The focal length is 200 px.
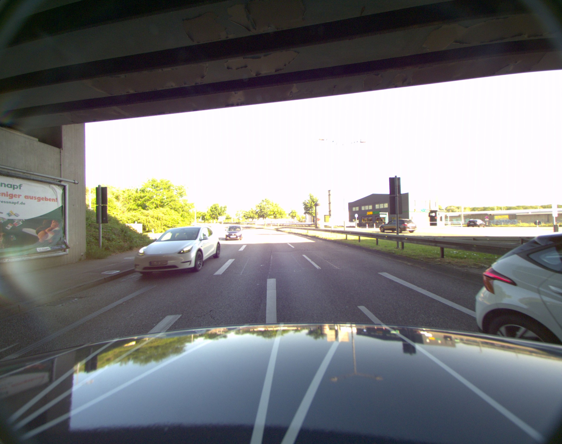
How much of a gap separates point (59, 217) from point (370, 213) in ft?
173

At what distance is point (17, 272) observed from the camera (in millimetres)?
6299

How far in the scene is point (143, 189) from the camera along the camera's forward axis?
51.7 metres

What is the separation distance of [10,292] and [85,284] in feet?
4.68

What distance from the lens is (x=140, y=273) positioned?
606cm

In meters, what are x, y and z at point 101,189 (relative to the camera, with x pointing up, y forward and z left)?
(1.69, 9.67, 8.86)

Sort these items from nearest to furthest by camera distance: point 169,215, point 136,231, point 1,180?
point 1,180 → point 136,231 → point 169,215

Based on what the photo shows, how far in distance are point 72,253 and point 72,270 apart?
1.14m

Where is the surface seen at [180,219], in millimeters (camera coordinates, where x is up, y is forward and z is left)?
(1142, 46388, 23912)

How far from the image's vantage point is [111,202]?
43.8 meters

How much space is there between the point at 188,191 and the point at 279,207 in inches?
1107

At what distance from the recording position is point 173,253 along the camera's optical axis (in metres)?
6.43

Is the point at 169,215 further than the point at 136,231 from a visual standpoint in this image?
Yes

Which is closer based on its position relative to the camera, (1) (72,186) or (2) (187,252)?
(2) (187,252)

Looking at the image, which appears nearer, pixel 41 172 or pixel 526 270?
pixel 526 270

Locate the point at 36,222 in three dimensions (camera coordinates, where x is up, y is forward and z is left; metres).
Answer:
(0.07, 6.68, 8.32)

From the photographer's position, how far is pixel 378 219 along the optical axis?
5415cm

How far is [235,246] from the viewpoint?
50.6ft

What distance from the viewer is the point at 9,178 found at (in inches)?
237

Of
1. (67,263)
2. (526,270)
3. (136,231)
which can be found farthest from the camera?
(136,231)

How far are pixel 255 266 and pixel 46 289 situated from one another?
582cm

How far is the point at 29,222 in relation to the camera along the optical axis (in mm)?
6513

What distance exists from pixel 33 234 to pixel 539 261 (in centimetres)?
1166
